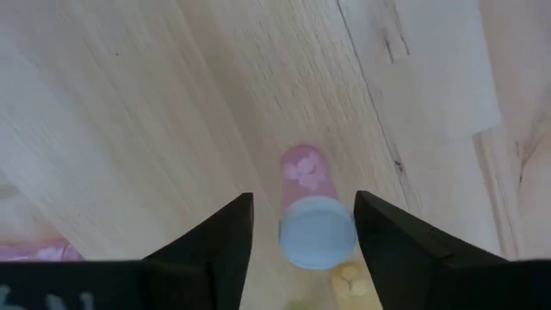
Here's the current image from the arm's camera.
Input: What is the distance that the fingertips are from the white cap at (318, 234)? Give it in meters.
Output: 0.015m, roughly.
